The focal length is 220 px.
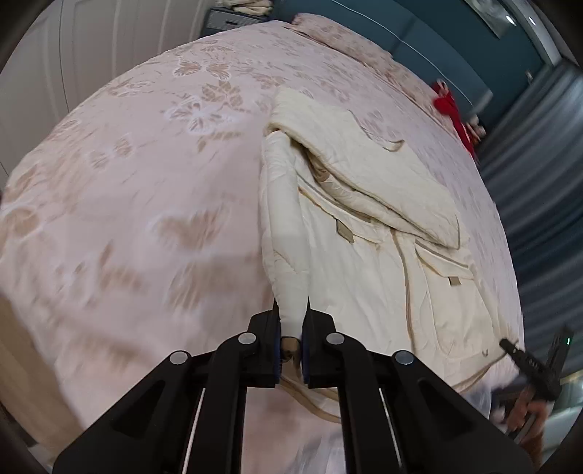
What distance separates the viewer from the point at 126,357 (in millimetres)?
148

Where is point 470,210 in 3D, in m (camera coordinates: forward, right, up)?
(0.685, 0.727, 0.111)

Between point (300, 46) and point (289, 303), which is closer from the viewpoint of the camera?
point (289, 303)

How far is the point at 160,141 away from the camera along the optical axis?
10.30 inches

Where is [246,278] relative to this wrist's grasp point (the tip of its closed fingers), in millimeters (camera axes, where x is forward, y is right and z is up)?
(104, -46, -8)

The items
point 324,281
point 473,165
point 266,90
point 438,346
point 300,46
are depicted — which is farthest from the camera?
point 473,165

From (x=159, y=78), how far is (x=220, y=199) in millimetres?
335

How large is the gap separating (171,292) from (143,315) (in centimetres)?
4.0

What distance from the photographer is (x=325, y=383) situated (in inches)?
2.66

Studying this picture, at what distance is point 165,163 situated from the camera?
0.253m

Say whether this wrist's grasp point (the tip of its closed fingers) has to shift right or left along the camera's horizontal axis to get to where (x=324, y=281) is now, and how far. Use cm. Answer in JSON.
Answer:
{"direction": "right", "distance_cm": 3.7}

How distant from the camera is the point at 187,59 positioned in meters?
0.376

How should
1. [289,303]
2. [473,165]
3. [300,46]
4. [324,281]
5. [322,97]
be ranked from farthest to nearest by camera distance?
[473,165] > [300,46] > [322,97] > [324,281] > [289,303]

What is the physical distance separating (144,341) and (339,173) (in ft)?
1.027

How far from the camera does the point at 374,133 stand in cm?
53.8

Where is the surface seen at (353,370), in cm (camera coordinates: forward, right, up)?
(6.3, 2.1, -4.4)

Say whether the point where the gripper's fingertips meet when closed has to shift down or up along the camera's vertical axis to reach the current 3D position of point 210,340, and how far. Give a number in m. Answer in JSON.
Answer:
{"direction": "down", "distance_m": 0.064}

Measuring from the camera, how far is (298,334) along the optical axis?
9.7 centimetres

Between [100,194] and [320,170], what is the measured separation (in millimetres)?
298

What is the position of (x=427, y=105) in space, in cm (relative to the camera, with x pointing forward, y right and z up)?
(111.9, 93.0, 89.9)

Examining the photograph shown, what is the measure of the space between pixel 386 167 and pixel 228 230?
0.980 ft

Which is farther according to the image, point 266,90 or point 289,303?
point 266,90

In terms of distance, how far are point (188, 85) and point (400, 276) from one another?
513 millimetres

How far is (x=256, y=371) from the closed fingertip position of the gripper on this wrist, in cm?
6.5

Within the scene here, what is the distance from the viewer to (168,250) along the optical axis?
215 millimetres

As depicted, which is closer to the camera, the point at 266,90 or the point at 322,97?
the point at 266,90

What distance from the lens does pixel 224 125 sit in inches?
12.73
